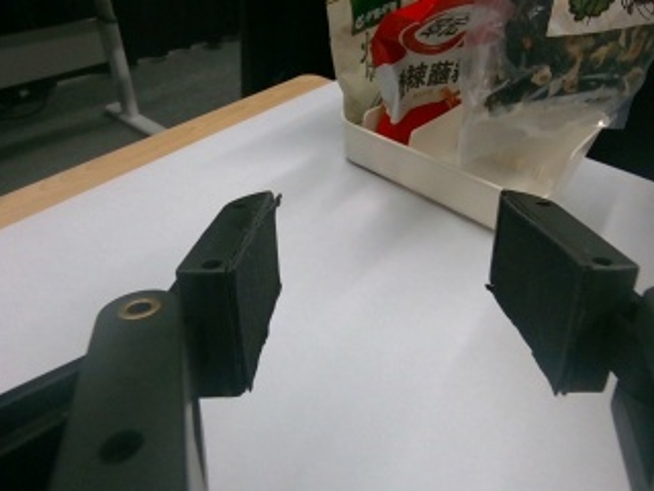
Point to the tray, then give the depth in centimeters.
(438, 174), 40.6 centimeters
